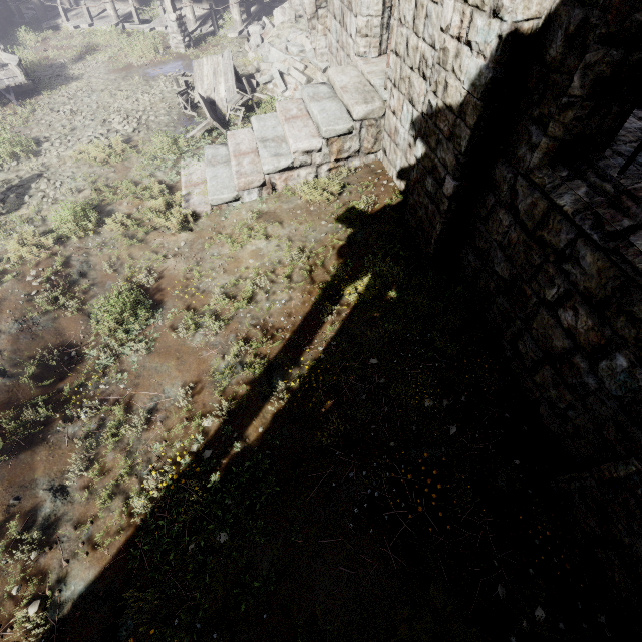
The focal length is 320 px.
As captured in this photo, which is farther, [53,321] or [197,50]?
[197,50]

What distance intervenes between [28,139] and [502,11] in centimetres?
1325

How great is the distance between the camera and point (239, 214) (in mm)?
7941

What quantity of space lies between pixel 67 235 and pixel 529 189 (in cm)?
931

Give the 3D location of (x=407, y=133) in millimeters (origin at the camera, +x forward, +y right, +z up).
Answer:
(6406, 1732, 3734)

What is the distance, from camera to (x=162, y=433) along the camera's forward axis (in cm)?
527

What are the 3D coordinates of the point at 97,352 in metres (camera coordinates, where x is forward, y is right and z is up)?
(6.34, -4.41, -0.62)

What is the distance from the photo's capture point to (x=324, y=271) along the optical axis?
21.3ft

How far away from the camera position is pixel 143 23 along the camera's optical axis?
52.4ft

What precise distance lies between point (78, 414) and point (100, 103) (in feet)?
38.8

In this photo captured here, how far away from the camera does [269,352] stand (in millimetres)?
5855

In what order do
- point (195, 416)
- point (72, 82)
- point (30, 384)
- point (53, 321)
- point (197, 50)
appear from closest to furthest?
point (195, 416), point (30, 384), point (53, 321), point (72, 82), point (197, 50)

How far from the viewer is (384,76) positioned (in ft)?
24.1

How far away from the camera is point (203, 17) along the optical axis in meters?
15.6

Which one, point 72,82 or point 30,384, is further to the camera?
point 72,82

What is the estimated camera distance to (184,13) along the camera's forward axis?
16391 millimetres

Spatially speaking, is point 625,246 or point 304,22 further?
point 304,22

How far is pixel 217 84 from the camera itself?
1075cm

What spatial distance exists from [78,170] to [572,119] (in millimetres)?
11426

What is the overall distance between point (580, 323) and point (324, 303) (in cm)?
380

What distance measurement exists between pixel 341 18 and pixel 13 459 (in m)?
12.2

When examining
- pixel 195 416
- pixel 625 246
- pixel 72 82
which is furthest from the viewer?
pixel 72 82

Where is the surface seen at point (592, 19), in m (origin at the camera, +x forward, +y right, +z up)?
(2.72, 2.30, 2.56)
